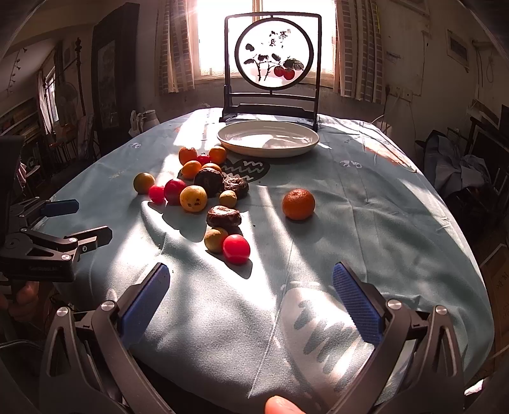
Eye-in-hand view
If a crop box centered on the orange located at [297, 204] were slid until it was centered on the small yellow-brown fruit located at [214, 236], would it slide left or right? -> left
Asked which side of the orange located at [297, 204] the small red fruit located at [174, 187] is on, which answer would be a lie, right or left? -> right
